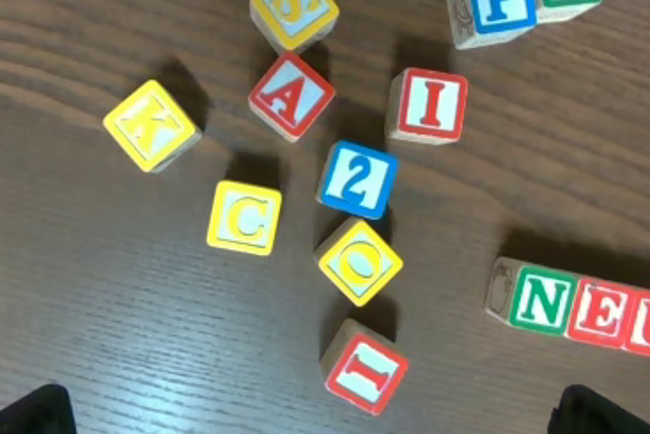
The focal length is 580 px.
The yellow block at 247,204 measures 3 centimeters across.
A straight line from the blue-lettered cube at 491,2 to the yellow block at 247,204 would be 14 centimeters long.
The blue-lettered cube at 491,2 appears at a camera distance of 26 centimeters.
